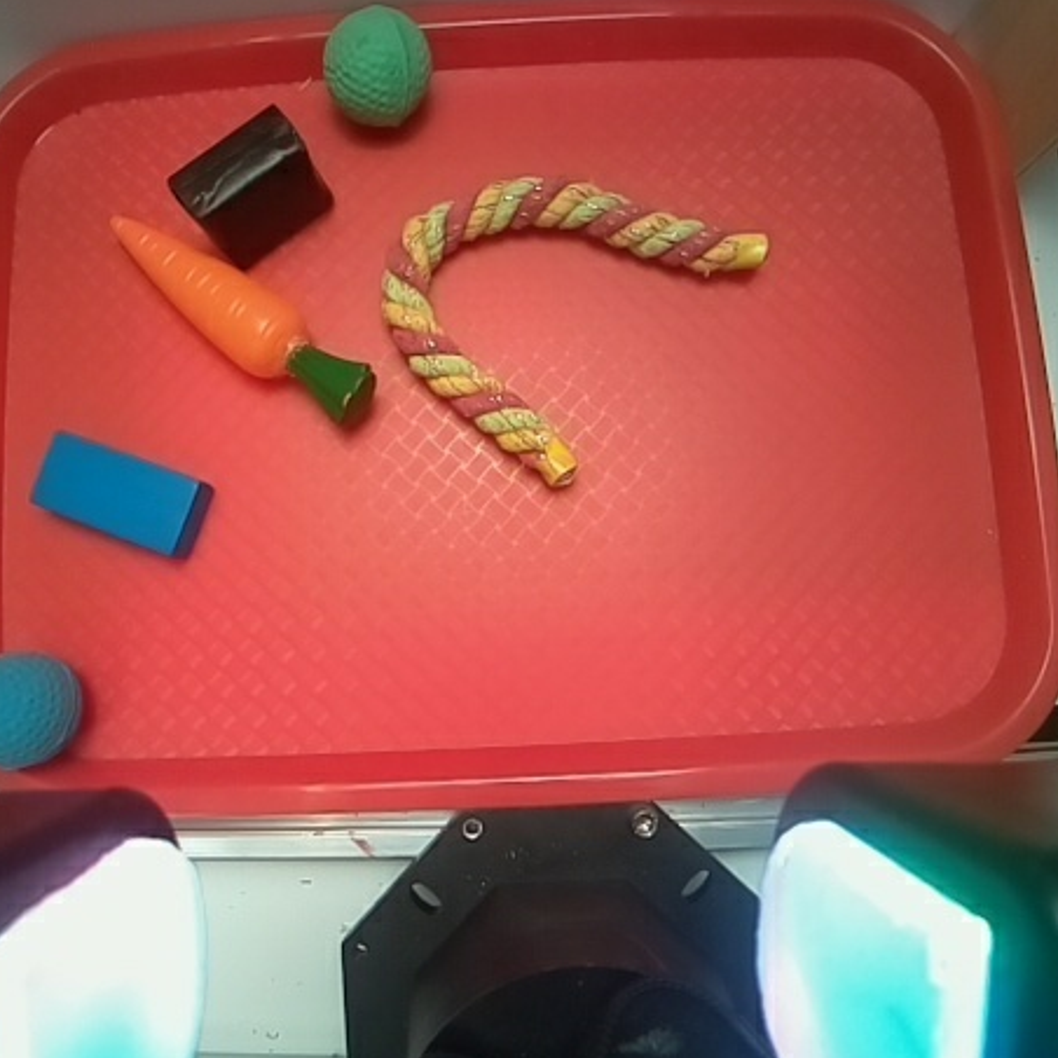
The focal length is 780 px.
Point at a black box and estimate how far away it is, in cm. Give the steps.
Location: (251, 188)
Edge pixels: (202, 227), (307, 152)
Size in pixels = sqrt((307 - 202)^2 + (227 - 152)^2) = 129 px
Actual size: about 4.6 cm
Distance = focal length * actual size / size in pixels = 780 * 4.6 / 129 = 27.8 cm
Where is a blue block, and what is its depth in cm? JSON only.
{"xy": [122, 495], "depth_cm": 27.9}
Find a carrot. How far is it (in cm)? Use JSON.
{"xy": [225, 317], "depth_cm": 27.9}
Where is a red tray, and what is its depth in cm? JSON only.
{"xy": [916, 452], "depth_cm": 28.4}
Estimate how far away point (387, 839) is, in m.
0.28
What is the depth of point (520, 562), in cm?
28.4
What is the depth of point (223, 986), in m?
0.28
